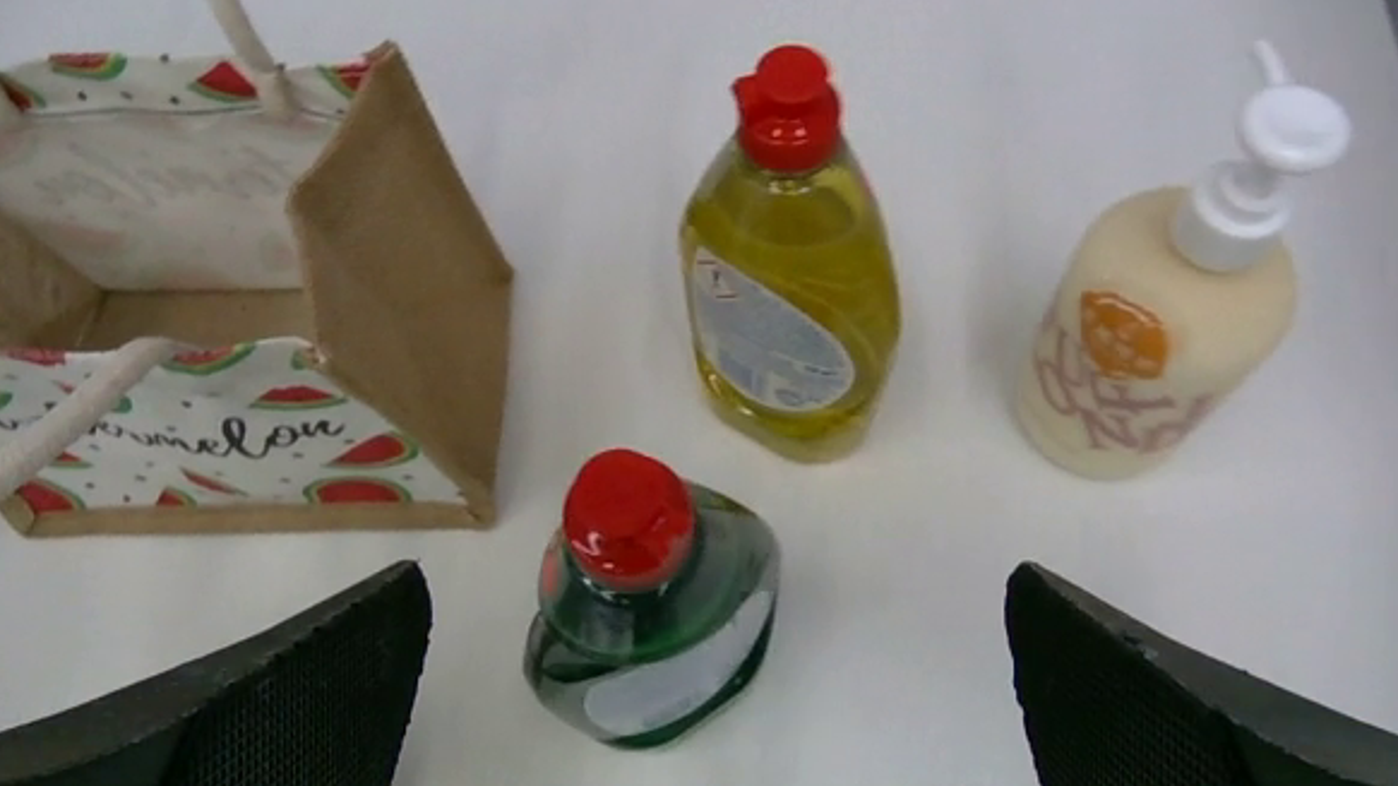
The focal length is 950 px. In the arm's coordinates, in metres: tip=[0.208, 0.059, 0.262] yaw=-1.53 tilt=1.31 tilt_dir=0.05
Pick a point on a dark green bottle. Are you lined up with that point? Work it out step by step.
Dark green bottle: at (656, 582)
Going straight down, the gripper lands at: (750, 764)
Offset right in the picture ≈ -0.018 m
Offset up in the picture ≈ 0.021 m
Picture right, in the arm's axes = (cos(yaw), sin(yaw)) = (cos(-1.53), sin(-1.53)) = (0.041, -0.999)
Picture up, in the arm's axes = (-sin(yaw), cos(yaw)) = (0.999, 0.041)
Move = offset right * picture right + offset up * picture up = -0.018 * (0.041, -0.999) + 0.021 * (0.999, 0.041) = (0.020, 0.019) m
New position = tip + move = (0.208, 0.059) + (0.020, 0.019) = (0.228, 0.078) m
Length of the move = sqrt(0.020^2 + 0.019^2) = 0.028 m
Lined up (within 0.02 m)? 0.028 >= 0.02, so no
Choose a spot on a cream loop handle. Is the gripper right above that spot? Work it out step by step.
Cream loop handle: at (49, 436)
Going straight down, the gripper lands at: (750, 764)
Offset right in the picture ≈ -0.173 m
Offset up in the picture ≈ 0.057 m
Picture right, in the arm's axes = (cos(yaw), sin(yaw)) = (cos(-1.53), sin(-1.53)) = (0.041, -0.999)
Picture up, in the arm's axes = (-sin(yaw), cos(yaw)) = (0.999, 0.041)
Move = offset right * picture right + offset up * picture up = -0.173 * (0.041, -0.999) + 0.057 * (0.999, 0.041) = (0.050, 0.175) m
New position = tip + move = (0.208, 0.059) + (0.050, 0.175) = (0.258, 0.234) m
Length of the move = sqrt(0.050^2 + 0.175^2) = 0.182 m
Lined up (within 0.02 m)? 0.182 >= 0.02, so no
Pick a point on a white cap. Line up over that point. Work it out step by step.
White cap: at (1293, 126)
Going straight down, the gripper lands at: (750, 764)
Offset right in the picture ≈ 0.159 m
Offset up in the picture ≈ 0.148 m
Picture right, in the arm's axes = (cos(yaw), sin(yaw)) = (cos(-1.53), sin(-1.53)) = (0.041, -0.999)
Picture up, in the arm's axes = (-sin(yaw), cos(yaw)) = (0.999, 0.041)
Move = offset right * picture right + offset up * picture up = 0.159 * (0.041, -0.999) + 0.148 * (0.999, 0.041) = (0.154, -0.153) m
New position = tip + move = (0.208, 0.059) + (0.154, -0.153) = (0.362, -0.094) m
Length of the move = sqrt(0.154^2 + (-0.153)^2) = 0.217 m
Lined up before the move (within 0.02 m)? 0.217 >= 0.02, so no
